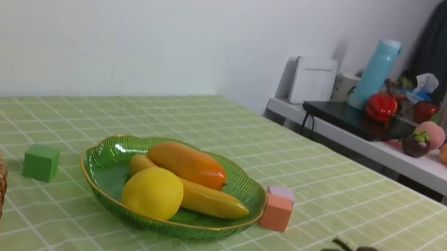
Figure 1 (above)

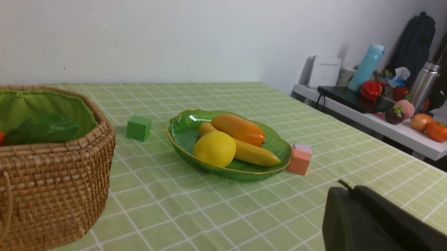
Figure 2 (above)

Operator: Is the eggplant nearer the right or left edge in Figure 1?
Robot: right
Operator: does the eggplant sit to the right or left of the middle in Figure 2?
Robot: right
